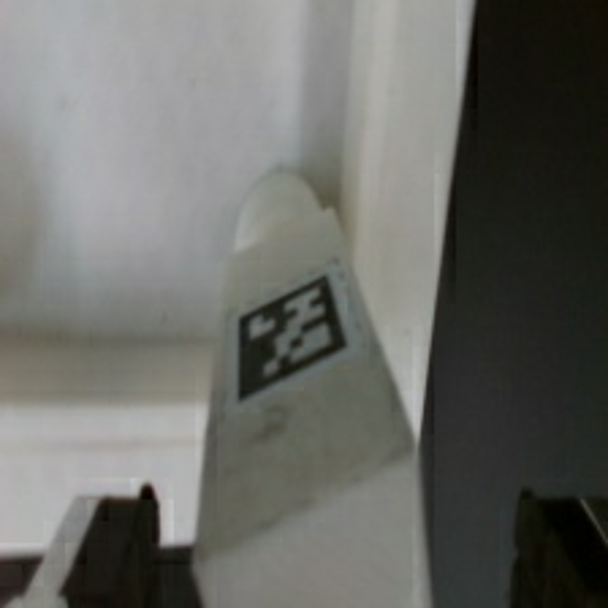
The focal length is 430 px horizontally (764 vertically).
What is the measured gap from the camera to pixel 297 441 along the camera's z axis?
66mm

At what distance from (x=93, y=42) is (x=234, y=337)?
7.9cm

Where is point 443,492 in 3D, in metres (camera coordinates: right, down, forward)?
(0.057, 0.046, 0.182)

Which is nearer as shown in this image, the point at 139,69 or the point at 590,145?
the point at 139,69

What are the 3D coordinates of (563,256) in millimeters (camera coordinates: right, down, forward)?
(99, -9, 167)

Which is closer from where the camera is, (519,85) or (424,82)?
(424,82)

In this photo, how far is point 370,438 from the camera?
0.062 meters

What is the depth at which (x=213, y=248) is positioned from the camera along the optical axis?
14.6 cm

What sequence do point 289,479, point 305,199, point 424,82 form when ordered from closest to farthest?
point 289,479, point 424,82, point 305,199

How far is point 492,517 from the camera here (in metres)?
0.188

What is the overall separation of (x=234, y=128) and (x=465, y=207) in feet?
0.277

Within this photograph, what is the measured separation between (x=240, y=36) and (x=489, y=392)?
0.405 feet

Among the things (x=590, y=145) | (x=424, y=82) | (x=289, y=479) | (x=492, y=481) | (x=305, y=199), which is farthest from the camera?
(x=492, y=481)

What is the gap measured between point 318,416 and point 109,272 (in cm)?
10.3

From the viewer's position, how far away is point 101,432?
128mm

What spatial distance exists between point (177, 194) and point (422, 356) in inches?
3.32

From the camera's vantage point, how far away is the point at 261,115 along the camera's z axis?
0.140m

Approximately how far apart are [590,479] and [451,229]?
0.099 m

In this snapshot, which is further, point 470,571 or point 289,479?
point 470,571

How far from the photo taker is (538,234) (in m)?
0.164

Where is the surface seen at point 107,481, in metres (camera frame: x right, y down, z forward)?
(-0.061, 0.031, 0.130)

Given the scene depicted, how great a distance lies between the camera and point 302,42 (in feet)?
0.448

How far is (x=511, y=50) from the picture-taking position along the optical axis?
5.81 inches
